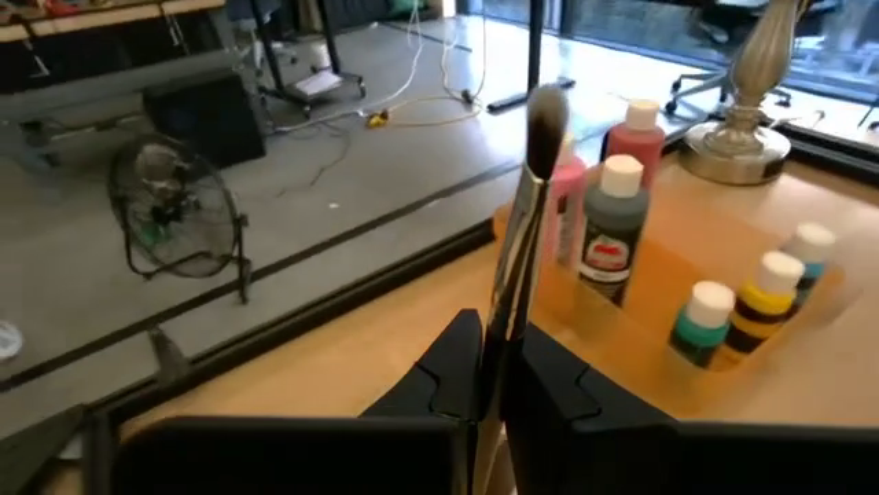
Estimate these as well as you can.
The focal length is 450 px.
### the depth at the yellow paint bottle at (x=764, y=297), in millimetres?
334 millimetres

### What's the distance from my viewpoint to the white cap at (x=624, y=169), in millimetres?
324 millimetres

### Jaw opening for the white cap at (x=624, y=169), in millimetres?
28 millimetres

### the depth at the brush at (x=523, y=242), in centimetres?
7.8 centimetres

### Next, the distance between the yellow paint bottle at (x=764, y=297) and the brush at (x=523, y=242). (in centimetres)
34.5 centimetres

